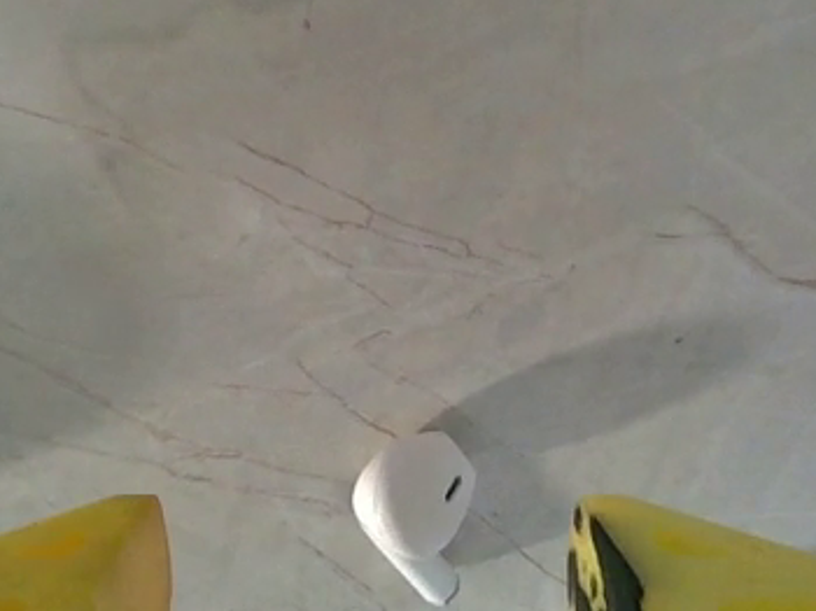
How far must I translate sideways so my jaws align with the white earbud located at 413,493? [mm] Answer in a sentence. Measured sideways from the fingers, the position of the white earbud located at 413,493 is 7 mm to the right.
From where this photo was taken, how far away is the white earbud located at 413,493? [mm] Answer in a sentence. In this image, the depth of the white earbud located at 413,493 is roughly 125 mm.
